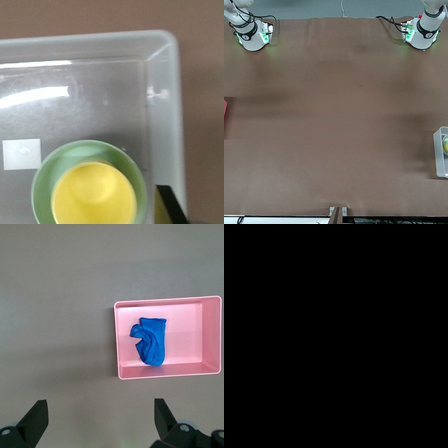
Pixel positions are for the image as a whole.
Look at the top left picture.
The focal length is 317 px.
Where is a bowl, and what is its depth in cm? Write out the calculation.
Pixel: (42, 182)
Edge pixels: (31, 198), (147, 198)
Size in the image = 147 - 31 = 116 px
True size ≈ 11.8 cm
Depth = focal length * true size / size in the image = 317 * 11.8 / 116 = 32.2 cm
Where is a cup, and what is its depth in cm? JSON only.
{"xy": [94, 204], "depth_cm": 32.1}
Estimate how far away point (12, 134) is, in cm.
37.7
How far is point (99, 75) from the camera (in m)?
0.375
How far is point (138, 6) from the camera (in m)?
0.376
